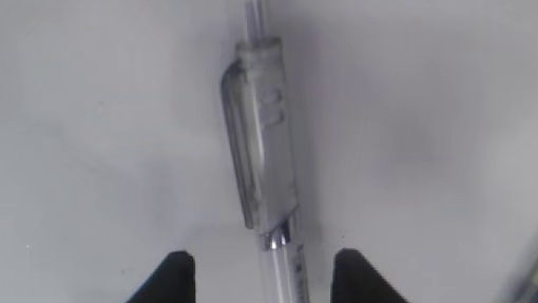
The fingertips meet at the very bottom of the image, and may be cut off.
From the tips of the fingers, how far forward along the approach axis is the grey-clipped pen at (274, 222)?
About 14 millimeters
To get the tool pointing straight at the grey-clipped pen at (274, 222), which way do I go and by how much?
Right 3 millimeters, then up 10 millimeters
